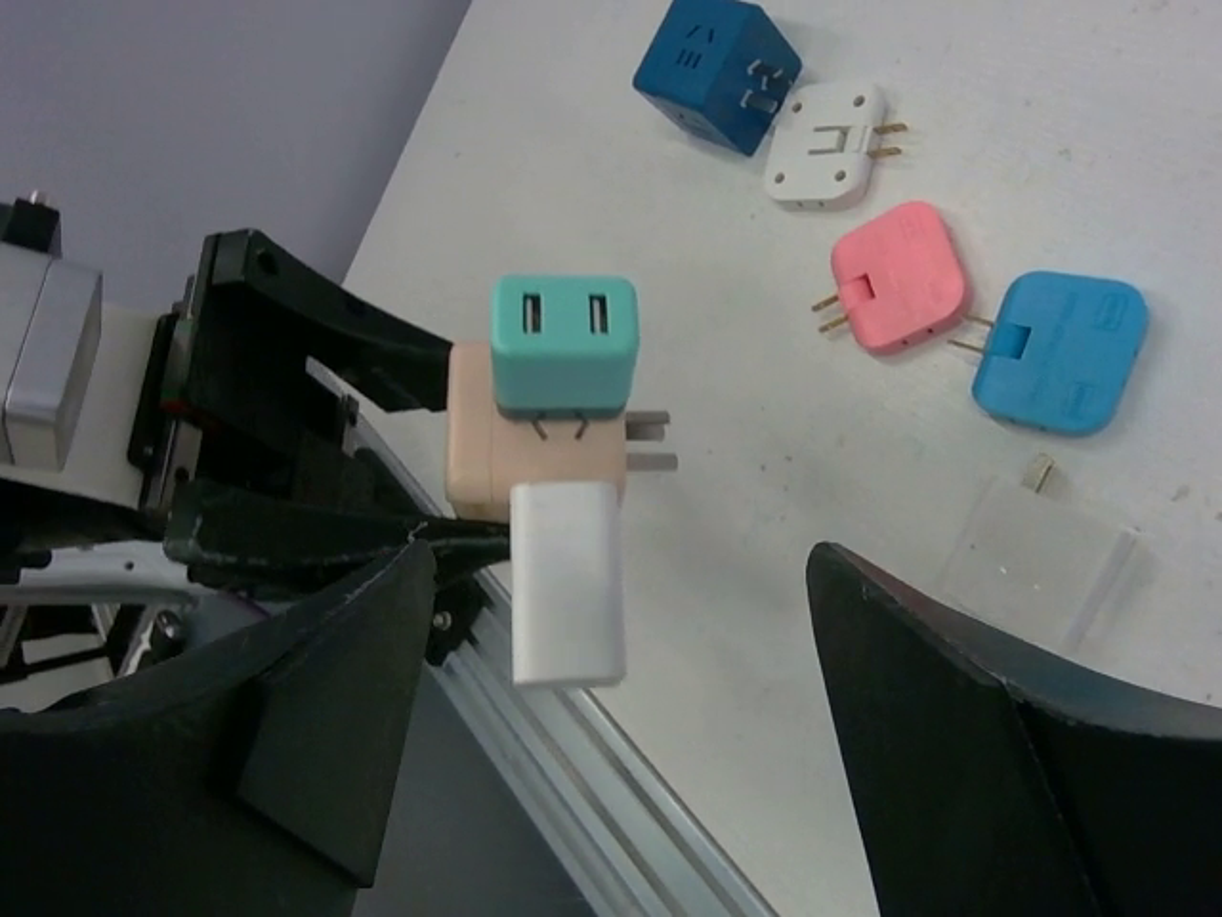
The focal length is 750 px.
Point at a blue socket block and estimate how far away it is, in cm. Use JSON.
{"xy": [718, 67], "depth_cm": 38.7}
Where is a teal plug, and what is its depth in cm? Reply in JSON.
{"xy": [566, 333], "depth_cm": 19.8}
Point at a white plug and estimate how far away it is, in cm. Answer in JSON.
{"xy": [829, 128], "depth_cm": 39.4}
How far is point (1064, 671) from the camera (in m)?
0.084
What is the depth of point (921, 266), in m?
0.351
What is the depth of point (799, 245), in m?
0.410
